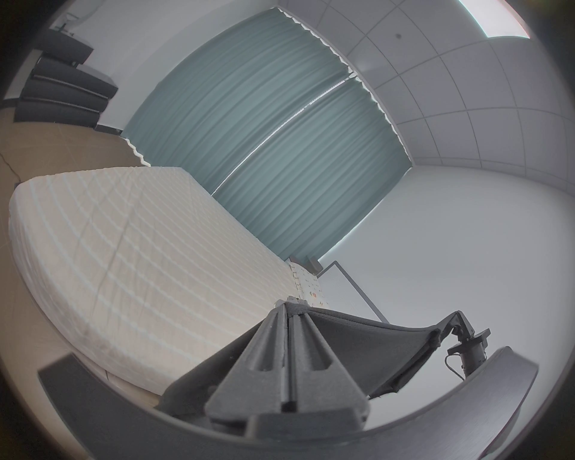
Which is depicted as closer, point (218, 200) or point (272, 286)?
point (272, 286)

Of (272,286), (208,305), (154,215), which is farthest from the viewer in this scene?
(272,286)

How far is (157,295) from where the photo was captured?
1.228 feet

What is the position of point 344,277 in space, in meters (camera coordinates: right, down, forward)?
(0.656, 0.540, 1.659)

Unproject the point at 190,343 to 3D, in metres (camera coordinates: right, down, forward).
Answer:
(-0.285, 0.337, 0.350)

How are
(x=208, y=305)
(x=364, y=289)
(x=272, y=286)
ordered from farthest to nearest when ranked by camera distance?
(x=364, y=289), (x=272, y=286), (x=208, y=305)

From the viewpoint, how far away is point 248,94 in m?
1.44

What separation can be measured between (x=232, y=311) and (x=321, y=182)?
177.6 centimetres

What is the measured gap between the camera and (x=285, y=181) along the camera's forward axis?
1855mm

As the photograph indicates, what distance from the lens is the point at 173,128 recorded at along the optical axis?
141.3 cm

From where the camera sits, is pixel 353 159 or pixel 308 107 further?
pixel 353 159

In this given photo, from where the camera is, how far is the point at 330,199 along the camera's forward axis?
2.03m

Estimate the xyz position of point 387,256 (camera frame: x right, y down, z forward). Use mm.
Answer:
(1063, 281, 1454)

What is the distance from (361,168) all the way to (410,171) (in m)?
0.99

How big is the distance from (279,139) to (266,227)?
1.10 m

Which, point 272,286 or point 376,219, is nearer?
point 272,286

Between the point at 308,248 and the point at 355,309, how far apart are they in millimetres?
1111

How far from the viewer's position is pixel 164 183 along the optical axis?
2.790 feet

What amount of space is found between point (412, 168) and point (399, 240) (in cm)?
149.9

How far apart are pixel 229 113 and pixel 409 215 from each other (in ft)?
8.01

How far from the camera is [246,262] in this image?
3.478ft

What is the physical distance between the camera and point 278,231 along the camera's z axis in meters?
2.06

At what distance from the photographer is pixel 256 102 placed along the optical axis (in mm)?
1491
